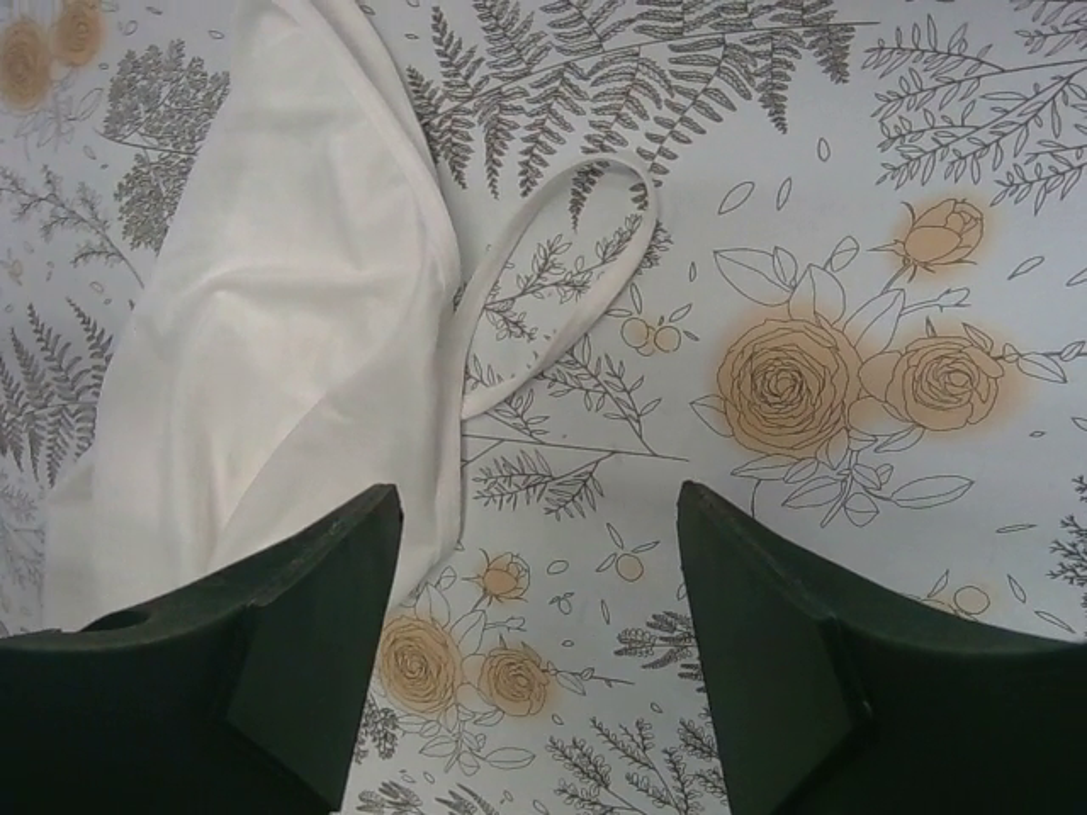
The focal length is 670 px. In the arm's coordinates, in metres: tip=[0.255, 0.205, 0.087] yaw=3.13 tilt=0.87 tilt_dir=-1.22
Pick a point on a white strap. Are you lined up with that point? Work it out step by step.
White strap: at (617, 275)
Where the gripper would land, going straight down: (630, 456)
Gap right in the picture ≈ -0.004 m
Gap up in the picture ≈ 0.058 m
Picture right, in the arm's axes = (cos(yaw), sin(yaw)) = (cos(3.13), sin(3.13)) = (-1.000, 0.012)
Picture up, in the arm's axes = (-sin(yaw), cos(yaw)) = (-0.012, -1.000)
Move = gap right · picture right + gap up · picture up = -0.004 · (-1.000, 0.012) + 0.058 · (-0.012, -1.000) = (0.003, -0.058) m
Goal = tip + move = (0.255, 0.205) + (0.003, -0.058) = (0.258, 0.147) m
Length of the move = √(0.003² + (-0.058)²) = 0.058 m
Lined up (within 0.02 m)? 0.058 ≥ 0.02, so no
